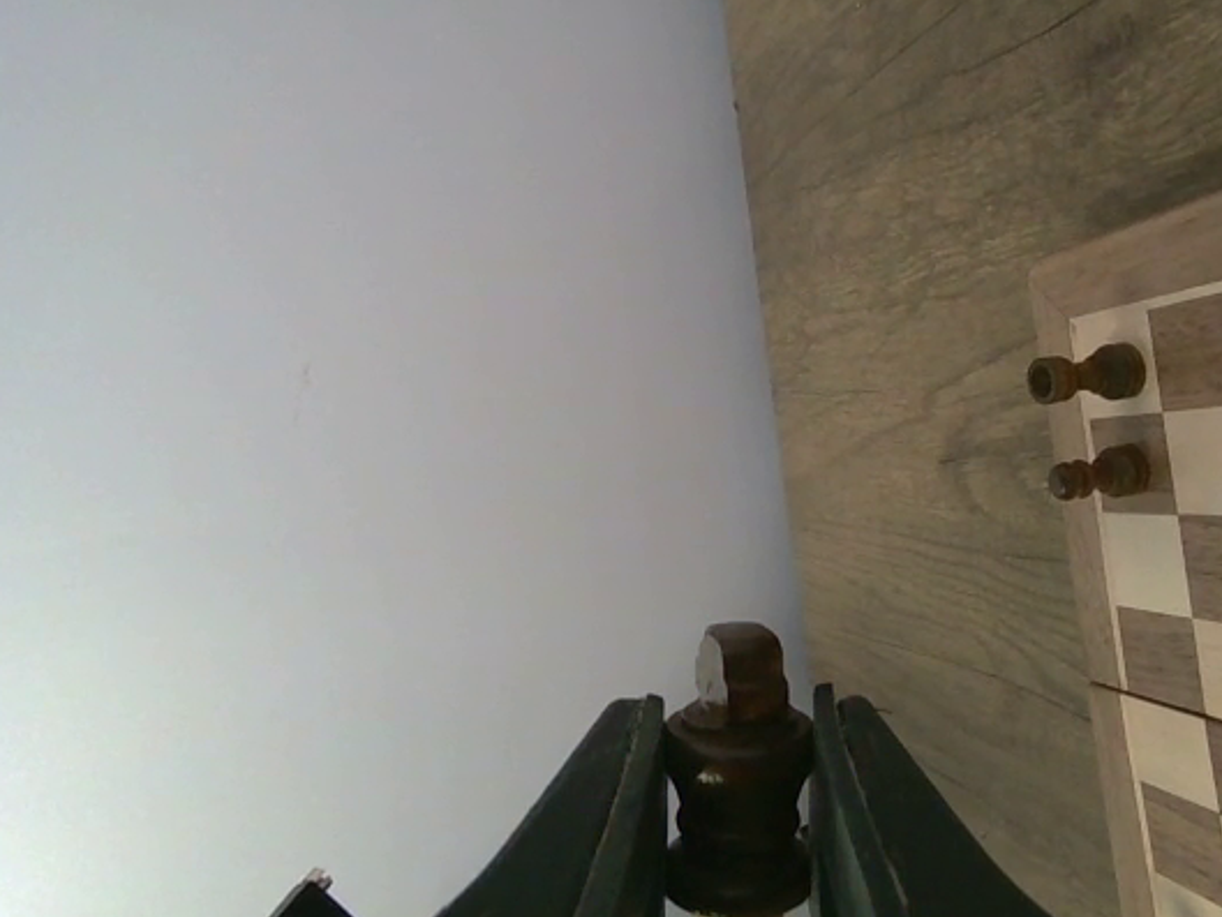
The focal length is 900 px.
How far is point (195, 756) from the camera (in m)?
0.557
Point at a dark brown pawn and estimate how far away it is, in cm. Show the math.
Pixel: (1114, 373)
Opposite edges: (1028, 377), (1143, 369)
Size in the image = √((1143 − 1028)² + (377 − 369)²) = 115 px
True size ≈ 3.3 cm
Distance = focal length × true size ÷ size in the image = 900 × 3.3 ÷ 115 = 25.8 cm
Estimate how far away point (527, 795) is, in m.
0.615
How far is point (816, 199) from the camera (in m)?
0.512
